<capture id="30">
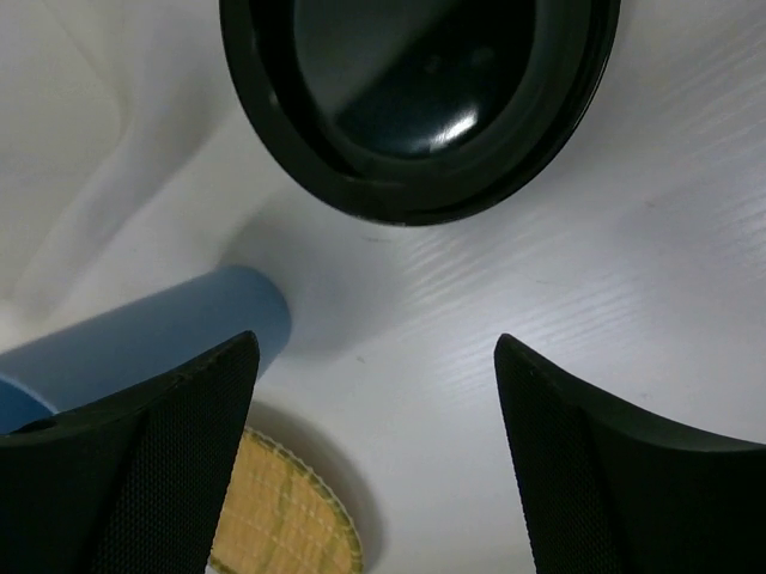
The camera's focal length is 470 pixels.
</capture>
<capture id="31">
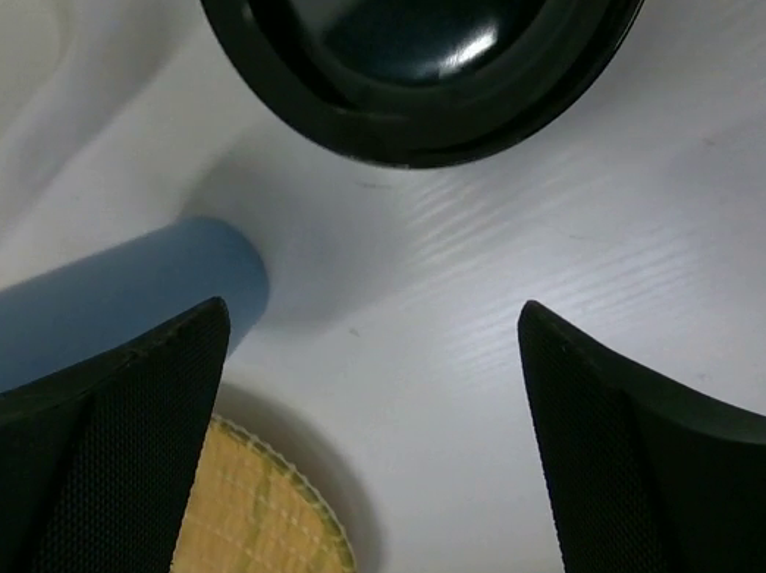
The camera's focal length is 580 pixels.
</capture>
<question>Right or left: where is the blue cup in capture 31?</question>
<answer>left</answer>
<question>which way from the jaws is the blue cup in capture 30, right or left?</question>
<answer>left</answer>
